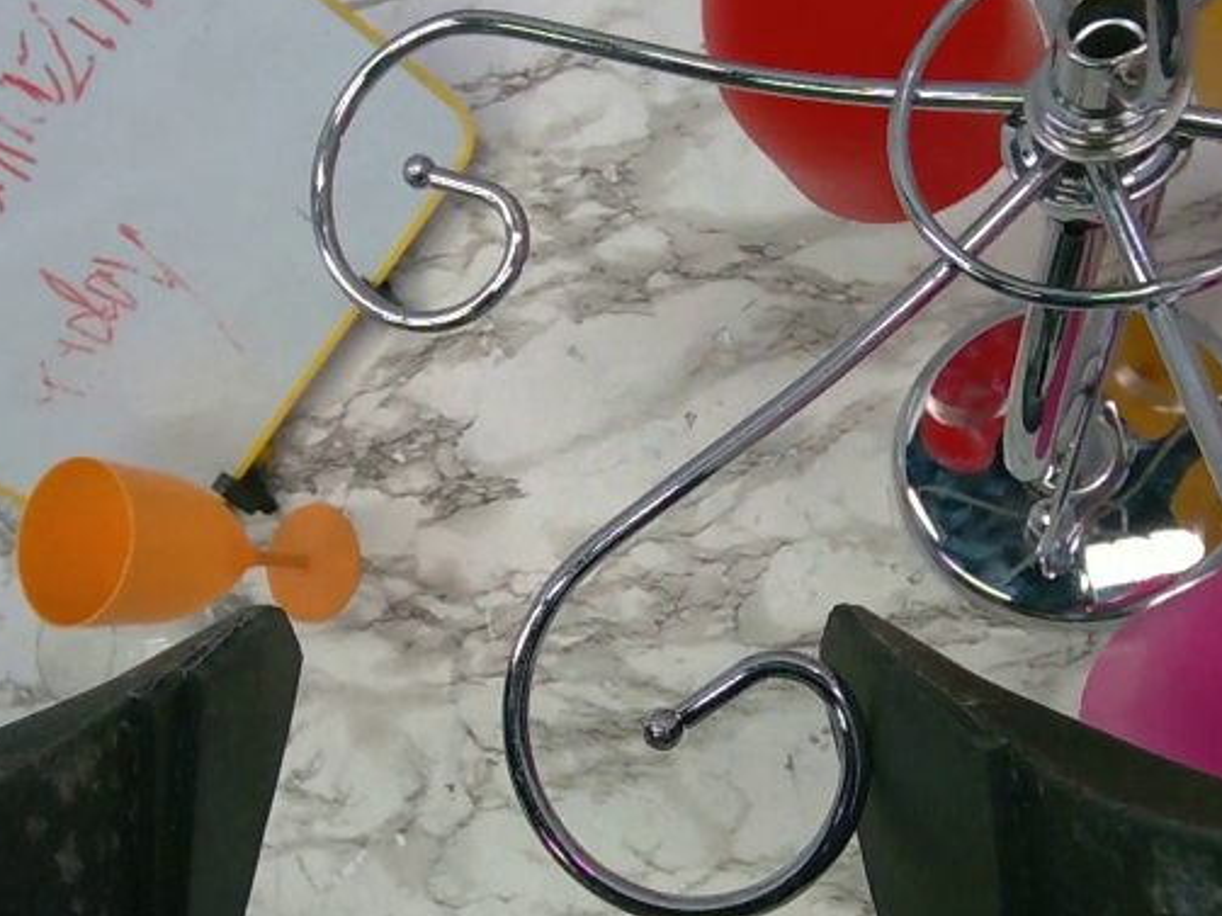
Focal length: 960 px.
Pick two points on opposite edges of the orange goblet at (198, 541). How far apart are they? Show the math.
Actual size ≈ 18.2 cm
Endpoints: (20, 541), (358, 541)
Size in the image = 358 - 20 = 338 px
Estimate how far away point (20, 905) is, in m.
0.078
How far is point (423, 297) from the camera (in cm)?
58.2
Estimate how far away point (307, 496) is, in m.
0.605
